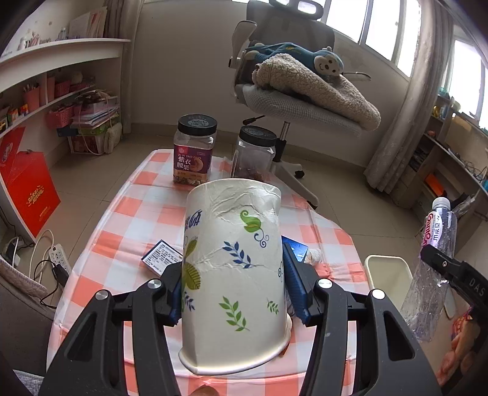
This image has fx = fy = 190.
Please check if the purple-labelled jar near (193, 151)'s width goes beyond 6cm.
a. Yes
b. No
a
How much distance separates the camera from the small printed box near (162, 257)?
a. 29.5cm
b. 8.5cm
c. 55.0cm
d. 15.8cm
a
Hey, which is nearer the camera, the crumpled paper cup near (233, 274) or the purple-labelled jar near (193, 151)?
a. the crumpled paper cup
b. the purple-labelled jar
a
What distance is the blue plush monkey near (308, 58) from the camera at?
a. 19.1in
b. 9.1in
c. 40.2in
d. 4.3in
a
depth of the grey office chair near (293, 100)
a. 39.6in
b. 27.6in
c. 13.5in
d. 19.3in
d
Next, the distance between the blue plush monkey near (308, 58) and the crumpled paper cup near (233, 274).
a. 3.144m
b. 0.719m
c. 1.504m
b
